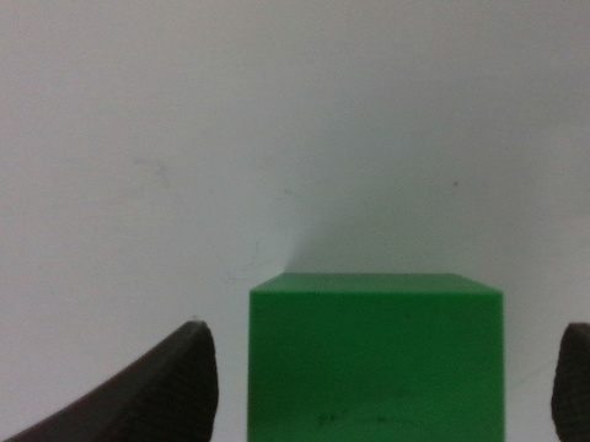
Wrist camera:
fingertips → the green cube:
6mm
